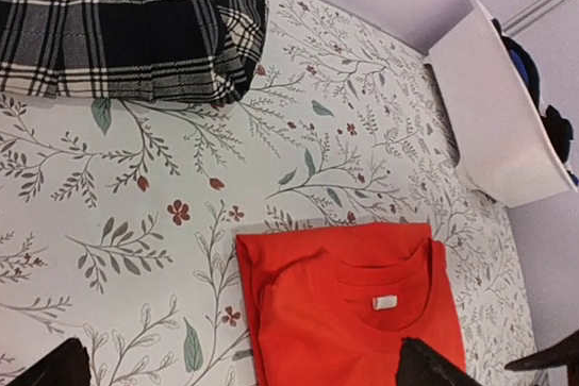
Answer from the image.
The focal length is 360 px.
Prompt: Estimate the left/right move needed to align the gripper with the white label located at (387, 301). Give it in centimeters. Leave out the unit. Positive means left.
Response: -13.1

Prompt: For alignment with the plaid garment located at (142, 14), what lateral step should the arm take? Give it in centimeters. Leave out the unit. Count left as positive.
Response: +6.6

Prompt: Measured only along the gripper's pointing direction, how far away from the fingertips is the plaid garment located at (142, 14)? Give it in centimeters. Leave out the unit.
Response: 17.9

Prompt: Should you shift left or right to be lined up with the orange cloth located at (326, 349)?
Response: right

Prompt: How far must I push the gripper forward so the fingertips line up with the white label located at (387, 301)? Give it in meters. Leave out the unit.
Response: 0.159

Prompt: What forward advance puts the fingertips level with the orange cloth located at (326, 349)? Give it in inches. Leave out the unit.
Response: 3.8

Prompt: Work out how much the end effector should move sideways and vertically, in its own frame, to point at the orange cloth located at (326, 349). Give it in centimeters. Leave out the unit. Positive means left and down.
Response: [-5.9, +12.1]

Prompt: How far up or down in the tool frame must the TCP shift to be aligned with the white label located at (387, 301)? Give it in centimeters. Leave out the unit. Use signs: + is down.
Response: +14.0

